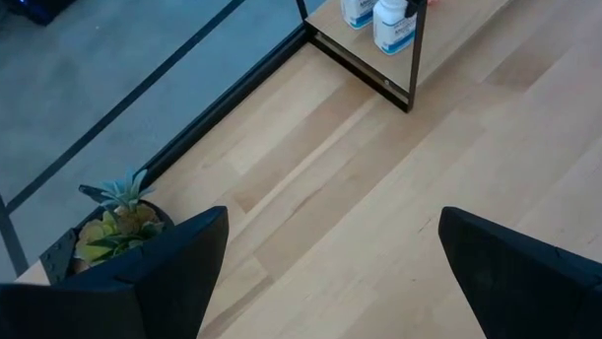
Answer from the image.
Compare the depth of the point at column 179, row 63 and the point at column 533, row 13; which is closer to the camera?
Answer:
The point at column 533, row 13
Compare the depth of the point at column 385, row 95 and the point at column 109, row 66; which is closer to the camera?
Answer:
The point at column 385, row 95
Not the pixel distance, the real one: how far is the point at column 533, row 13 from the point at column 385, row 95?
Answer:
Roughly 0.230 m
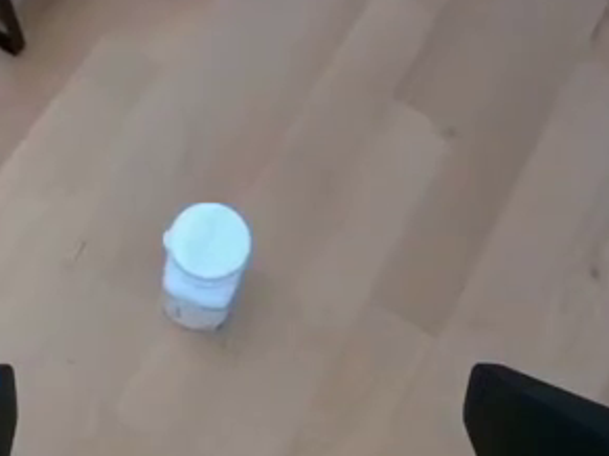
Compare the depth of the point at column 256, row 450 and the point at column 547, row 132; which is closer to the camera?
Answer:
The point at column 256, row 450
Compare the depth of the point at column 86, row 316 and the point at column 599, row 201; which is closer to the camera?
Answer:
The point at column 86, row 316
Not the pixel distance, the real one: how far is the point at column 547, row 132 from the point at column 599, row 201?
Answer:
Roughly 0.055 m
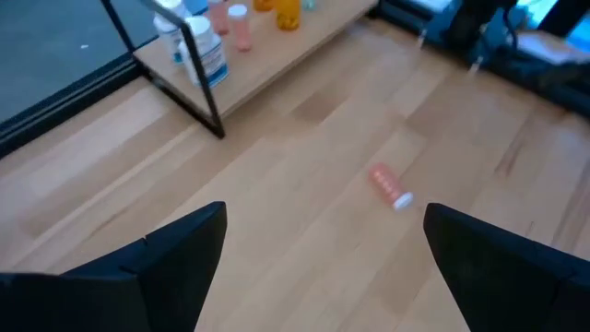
Compare the depth of the point at column 203, row 33 and the point at column 312, row 145; which is closer to the camera?
Answer:
The point at column 203, row 33
Not the pixel distance, the real one: how far is the point at column 312, row 145 from the point at column 295, row 251?
Answer:
Roughly 0.155 m
